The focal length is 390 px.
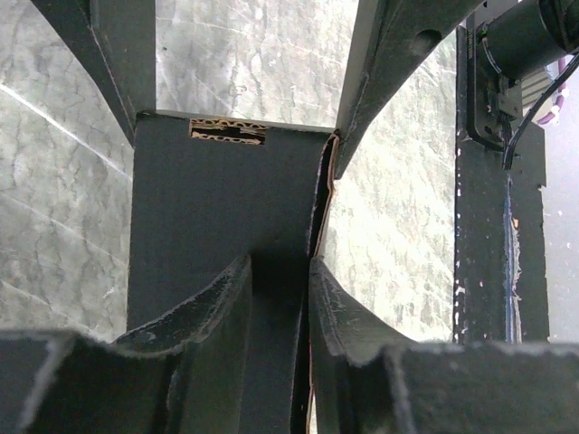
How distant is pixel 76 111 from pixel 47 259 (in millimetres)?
78

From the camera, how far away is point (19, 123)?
0.19m

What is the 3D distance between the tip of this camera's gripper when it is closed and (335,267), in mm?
117

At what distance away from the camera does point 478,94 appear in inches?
13.90

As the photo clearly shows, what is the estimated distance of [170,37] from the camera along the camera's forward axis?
0.24 meters

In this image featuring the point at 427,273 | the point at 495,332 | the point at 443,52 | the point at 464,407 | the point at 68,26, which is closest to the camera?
the point at 464,407

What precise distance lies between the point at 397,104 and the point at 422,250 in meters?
0.12

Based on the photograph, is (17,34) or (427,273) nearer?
(17,34)

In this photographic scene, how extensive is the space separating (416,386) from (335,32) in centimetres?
31.3

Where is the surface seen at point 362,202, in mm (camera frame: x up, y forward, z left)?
(11, 281, -53)

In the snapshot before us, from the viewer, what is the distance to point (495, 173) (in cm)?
35.5

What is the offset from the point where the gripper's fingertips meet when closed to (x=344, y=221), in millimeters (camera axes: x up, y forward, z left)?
(15, 122, -41)

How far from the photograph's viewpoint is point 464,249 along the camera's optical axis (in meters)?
0.32

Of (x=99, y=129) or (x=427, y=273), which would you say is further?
(x=427, y=273)

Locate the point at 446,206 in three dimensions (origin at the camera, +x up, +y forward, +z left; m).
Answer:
(0.009, 0.320, -0.130)

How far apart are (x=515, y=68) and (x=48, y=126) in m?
0.38

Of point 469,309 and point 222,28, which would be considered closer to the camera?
point 222,28

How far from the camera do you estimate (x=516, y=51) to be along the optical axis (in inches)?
13.54

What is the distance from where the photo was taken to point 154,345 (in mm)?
70

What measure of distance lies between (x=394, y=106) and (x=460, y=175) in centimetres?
8.5

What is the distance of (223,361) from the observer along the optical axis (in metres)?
0.09

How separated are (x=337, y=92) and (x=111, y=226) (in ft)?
0.60

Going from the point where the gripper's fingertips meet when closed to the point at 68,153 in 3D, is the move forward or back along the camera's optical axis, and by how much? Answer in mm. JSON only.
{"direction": "forward", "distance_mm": 53}

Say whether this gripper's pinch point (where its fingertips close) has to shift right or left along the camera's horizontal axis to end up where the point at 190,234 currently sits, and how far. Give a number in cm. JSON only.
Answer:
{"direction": "left", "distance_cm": 3.5}

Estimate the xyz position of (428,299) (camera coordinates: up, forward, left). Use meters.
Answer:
(-0.062, 0.292, -0.105)

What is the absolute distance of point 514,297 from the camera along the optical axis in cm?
32.9

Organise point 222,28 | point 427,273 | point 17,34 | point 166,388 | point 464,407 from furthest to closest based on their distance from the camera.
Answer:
point 427,273 → point 222,28 → point 17,34 → point 166,388 → point 464,407
